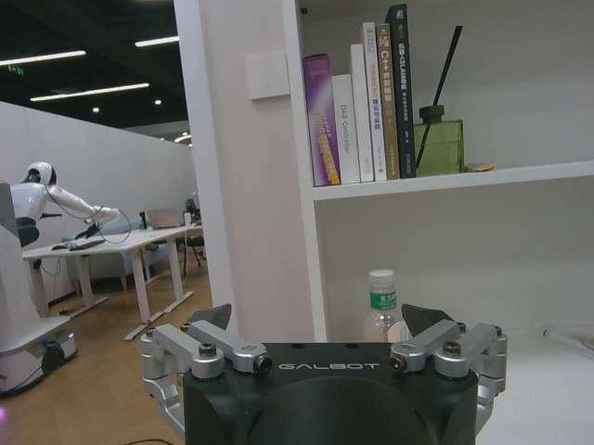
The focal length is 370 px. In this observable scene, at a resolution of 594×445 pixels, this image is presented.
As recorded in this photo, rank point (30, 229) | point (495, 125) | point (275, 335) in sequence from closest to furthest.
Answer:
point (495, 125) → point (275, 335) → point (30, 229)

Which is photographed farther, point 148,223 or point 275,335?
point 148,223

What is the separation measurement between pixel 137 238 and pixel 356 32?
309.6 cm

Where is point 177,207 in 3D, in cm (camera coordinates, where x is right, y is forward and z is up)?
(-213.8, 643.4, 36.4)

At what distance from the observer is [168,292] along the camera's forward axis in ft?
13.437

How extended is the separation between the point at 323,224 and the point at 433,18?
462 millimetres

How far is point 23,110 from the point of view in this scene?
3763 millimetres

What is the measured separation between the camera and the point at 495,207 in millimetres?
744

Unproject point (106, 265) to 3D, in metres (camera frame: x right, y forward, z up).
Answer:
(-2.299, 4.330, -0.453)

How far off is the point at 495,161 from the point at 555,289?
0.299 m

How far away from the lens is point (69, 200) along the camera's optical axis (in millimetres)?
2605

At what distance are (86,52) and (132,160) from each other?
87.92 inches

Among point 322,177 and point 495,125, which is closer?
point 322,177

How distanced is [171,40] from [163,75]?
0.668m

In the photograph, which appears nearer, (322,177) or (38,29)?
(322,177)

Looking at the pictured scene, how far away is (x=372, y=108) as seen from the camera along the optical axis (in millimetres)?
562

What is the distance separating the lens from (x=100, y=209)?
9.020 ft

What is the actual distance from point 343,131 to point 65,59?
7.368m

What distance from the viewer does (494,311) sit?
77.3 centimetres

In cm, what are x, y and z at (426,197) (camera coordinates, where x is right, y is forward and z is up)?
(26.5, 75.3, 6.4)

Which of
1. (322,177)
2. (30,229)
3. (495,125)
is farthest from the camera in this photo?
(30,229)

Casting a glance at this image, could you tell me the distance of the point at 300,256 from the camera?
801mm

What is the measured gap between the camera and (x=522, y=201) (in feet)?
2.417
